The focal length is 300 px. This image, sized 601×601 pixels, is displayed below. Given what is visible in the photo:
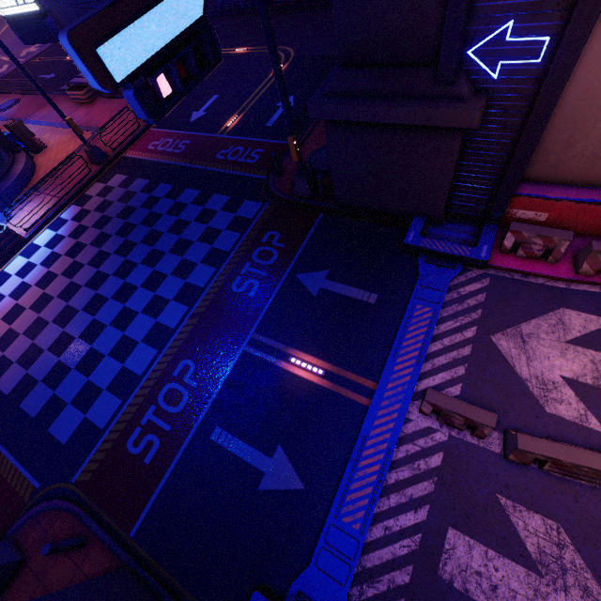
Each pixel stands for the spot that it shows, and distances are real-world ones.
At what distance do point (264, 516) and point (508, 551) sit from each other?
5173 millimetres

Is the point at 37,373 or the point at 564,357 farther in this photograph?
the point at 37,373

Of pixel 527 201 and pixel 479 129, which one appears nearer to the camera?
pixel 479 129

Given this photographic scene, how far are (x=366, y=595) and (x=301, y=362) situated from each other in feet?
17.0

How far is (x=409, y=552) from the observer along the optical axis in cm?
633

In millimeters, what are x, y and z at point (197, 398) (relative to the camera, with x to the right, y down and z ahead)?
(-3112, 2970, 9094)

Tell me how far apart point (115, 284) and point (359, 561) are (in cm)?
1244

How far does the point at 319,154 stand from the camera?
13.4 meters

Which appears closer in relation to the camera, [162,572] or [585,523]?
[585,523]

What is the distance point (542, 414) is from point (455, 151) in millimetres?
6867

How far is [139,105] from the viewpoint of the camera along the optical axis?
5.66 m

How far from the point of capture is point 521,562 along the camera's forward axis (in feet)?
19.4

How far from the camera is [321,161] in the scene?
13.1 m

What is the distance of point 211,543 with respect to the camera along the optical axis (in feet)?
23.5

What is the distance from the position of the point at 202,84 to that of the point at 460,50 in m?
19.9

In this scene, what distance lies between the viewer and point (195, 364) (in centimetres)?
970

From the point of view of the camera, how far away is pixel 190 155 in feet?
53.5

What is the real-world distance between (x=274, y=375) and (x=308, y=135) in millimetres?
11582

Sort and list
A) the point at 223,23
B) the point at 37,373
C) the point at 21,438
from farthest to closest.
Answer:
the point at 223,23 > the point at 37,373 > the point at 21,438

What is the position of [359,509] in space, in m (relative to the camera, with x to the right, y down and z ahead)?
(1.33, 4.74, 6.82)

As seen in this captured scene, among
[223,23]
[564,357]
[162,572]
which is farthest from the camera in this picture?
[223,23]

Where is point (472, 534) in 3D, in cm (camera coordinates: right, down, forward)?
(359, 488, 626)

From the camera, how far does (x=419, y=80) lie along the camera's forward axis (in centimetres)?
721
